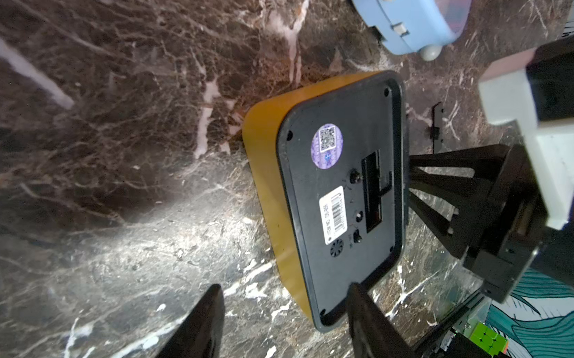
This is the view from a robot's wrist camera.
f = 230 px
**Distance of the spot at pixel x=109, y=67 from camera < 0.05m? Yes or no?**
no

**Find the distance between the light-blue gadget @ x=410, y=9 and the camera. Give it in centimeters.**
12.7cm

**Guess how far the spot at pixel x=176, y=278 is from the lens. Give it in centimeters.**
13.7cm

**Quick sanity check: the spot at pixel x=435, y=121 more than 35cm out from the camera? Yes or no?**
no

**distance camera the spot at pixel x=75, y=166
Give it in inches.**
3.8in

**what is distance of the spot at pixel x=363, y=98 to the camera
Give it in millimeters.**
132mm

